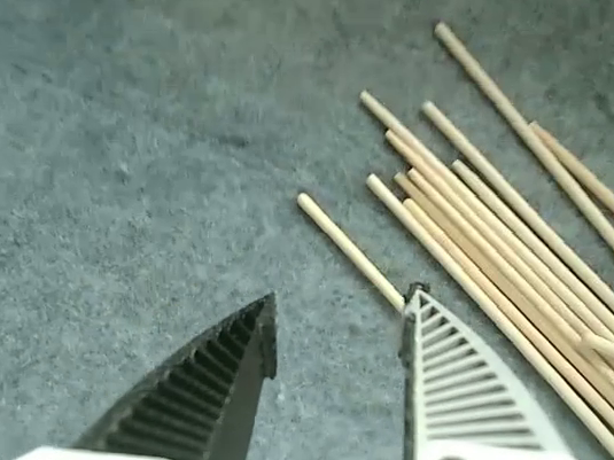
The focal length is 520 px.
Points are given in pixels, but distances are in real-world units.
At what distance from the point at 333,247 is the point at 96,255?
0.358 ft

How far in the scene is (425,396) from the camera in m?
0.09

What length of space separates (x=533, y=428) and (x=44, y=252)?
0.723 ft

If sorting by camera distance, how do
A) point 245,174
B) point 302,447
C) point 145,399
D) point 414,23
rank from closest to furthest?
point 145,399
point 302,447
point 245,174
point 414,23

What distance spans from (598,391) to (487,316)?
5.4 centimetres

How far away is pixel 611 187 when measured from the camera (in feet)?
0.82

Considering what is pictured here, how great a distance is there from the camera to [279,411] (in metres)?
0.22

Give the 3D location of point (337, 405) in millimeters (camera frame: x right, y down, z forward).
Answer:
(13, 75, 223)

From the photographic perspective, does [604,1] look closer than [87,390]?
No

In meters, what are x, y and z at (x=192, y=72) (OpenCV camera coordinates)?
(-0.058, -0.079, 0.262)

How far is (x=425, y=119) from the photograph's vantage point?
0.841 ft

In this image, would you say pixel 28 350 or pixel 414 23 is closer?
pixel 28 350

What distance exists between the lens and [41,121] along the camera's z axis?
25.3cm

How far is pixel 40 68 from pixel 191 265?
0.13 m

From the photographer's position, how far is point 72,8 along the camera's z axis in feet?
0.89

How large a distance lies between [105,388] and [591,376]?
20.9 cm

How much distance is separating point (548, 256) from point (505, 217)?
0.03 m

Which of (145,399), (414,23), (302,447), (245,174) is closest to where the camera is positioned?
(145,399)

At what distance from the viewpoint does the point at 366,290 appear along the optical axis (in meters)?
0.23

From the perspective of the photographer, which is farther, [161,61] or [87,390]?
[161,61]

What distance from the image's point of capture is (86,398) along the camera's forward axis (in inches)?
8.73

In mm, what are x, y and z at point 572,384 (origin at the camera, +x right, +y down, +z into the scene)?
(113, 66, 225)

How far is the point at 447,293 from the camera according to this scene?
0.23 m
